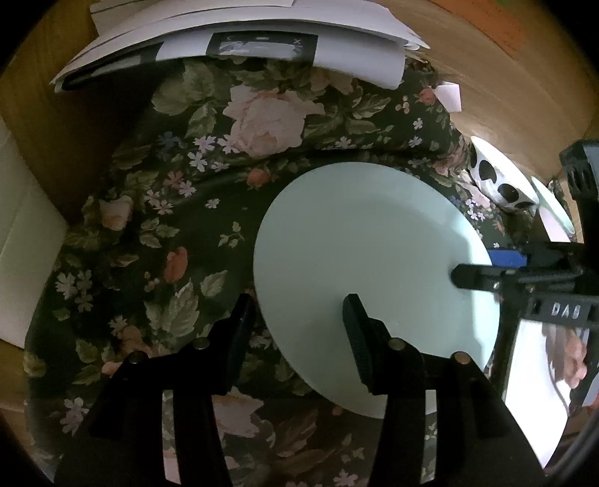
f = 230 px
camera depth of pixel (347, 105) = 12.6 centimetres.
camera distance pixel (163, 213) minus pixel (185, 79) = 5.1 centimetres.
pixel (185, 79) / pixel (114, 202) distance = 8.8 centimetres.
